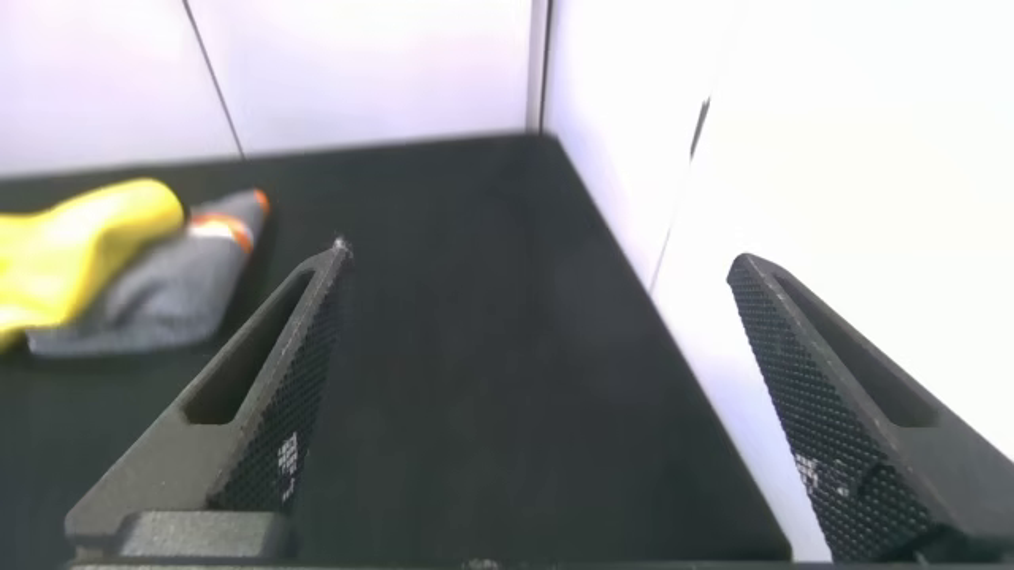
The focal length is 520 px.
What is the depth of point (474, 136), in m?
0.75
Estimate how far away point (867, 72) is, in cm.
24.8
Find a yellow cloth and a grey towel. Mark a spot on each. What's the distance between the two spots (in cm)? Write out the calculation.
Yellow cloth: pixel (68, 244), depth ≈ 42.2 cm
Grey towel: pixel (160, 306), depth ≈ 43.2 cm
Gap in the image plane ≈ 8.7 cm
Depth gap = 43.2 − 42.2 = 1.0 cm
Straight-line distance = √(gap in the image plane² + depth gap²) = √(8.7² + 1.0²) = 8.8 cm
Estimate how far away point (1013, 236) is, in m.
0.20
